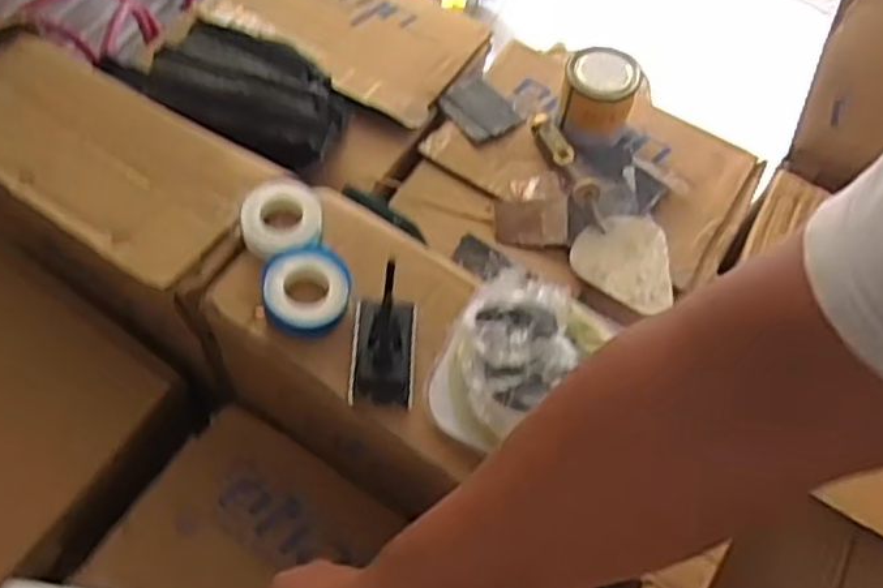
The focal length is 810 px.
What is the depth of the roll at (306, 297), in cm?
65.5
